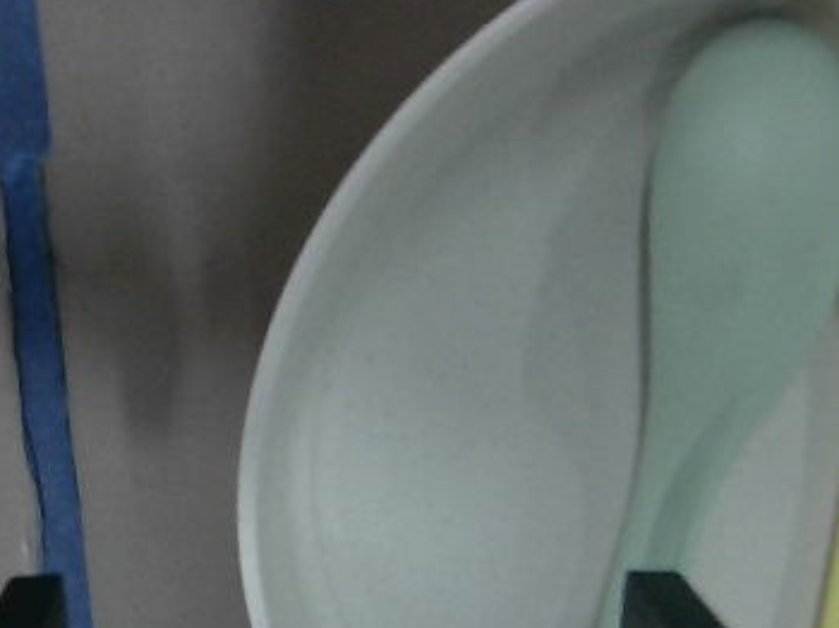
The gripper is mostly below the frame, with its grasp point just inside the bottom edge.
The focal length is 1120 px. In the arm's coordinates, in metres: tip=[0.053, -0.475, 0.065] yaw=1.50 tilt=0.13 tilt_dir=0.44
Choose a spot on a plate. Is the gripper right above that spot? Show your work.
Plate: pixel (444, 420)
Going straight down, the gripper lands at: (313, 466)
Error right in the image ≈ 0.026 m
Error up in the image ≈ 0.007 m
Image right, in the arm's axes = (cos(yaw), sin(yaw)) = (cos(1.50), sin(1.50)) = (0.071, 0.997)
Image up, in the arm's axes = (-sin(yaw), cos(yaw)) = (-0.997, 0.071)
Move = error right · image right + error up · image up = 0.026 · (0.071, 0.997) + 0.007 · (-0.997, 0.071) = (-0.005, 0.026) m
Goal = tip + move = (0.053, -0.475) + (-0.005, 0.026) = (0.048, -0.449) m
Length of the move = √((-0.005)² + 0.026²) = 0.026 m
Lined up (within 0.02 m)? 0.026 ≥ 0.02, so no
